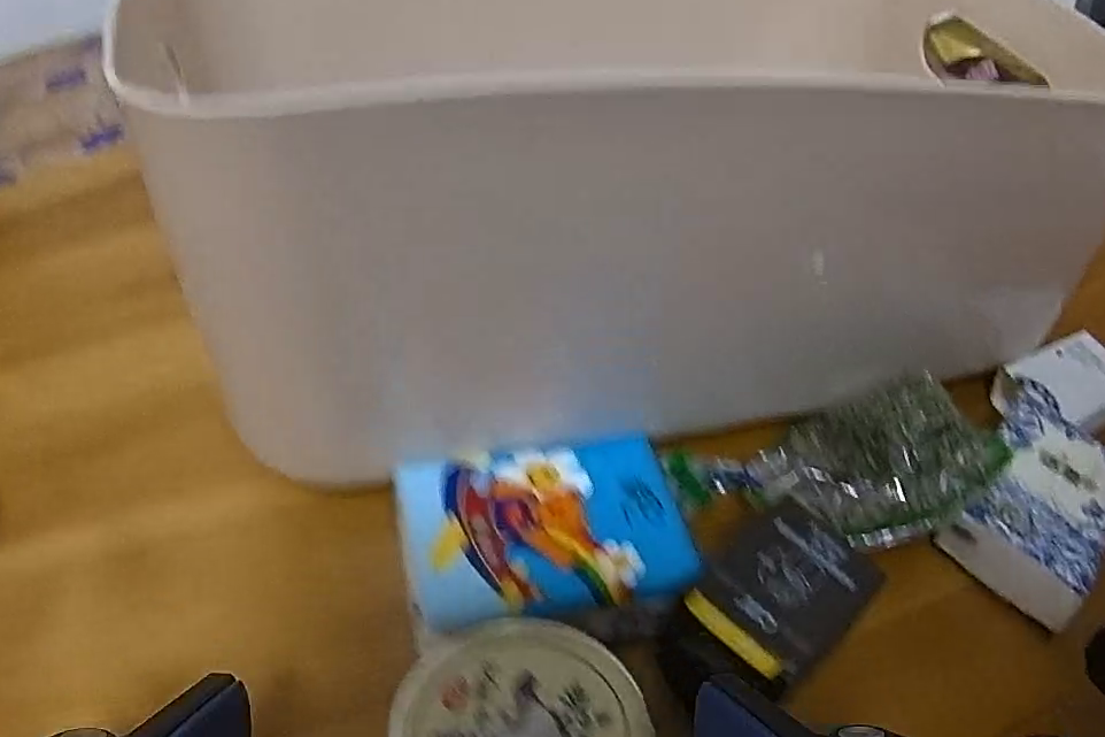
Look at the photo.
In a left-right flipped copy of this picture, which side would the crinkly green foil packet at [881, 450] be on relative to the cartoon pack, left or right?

left

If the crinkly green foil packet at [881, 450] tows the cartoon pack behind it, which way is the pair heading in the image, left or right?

right

